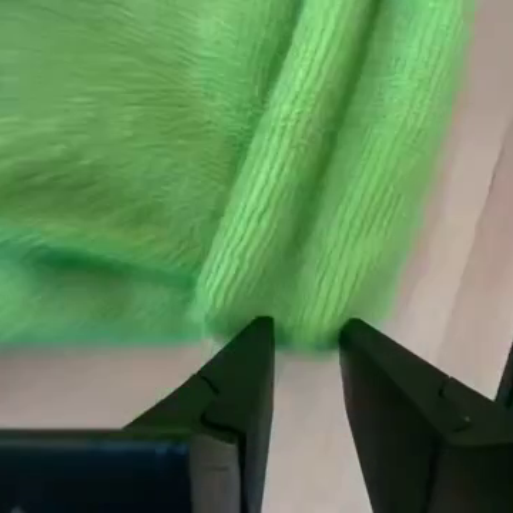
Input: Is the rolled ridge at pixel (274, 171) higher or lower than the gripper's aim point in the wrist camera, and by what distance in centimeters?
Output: up by 3.7
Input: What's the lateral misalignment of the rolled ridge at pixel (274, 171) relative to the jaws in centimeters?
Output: left by 1.0
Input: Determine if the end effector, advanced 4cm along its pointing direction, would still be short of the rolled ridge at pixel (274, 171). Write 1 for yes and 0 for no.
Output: 0
